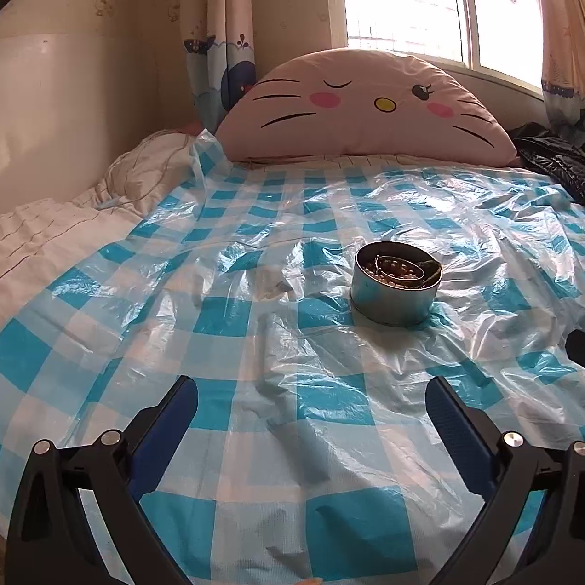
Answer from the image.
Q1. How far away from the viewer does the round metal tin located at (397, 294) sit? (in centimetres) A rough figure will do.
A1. around 26 cm

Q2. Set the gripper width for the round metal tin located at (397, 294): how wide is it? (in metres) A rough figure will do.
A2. around 0.09 m

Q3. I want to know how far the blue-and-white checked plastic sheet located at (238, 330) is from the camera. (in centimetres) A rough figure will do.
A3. around 28 cm

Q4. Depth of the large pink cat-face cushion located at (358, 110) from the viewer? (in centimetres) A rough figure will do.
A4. around 75 cm

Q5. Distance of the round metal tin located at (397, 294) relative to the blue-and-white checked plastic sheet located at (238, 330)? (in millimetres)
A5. around 161 mm

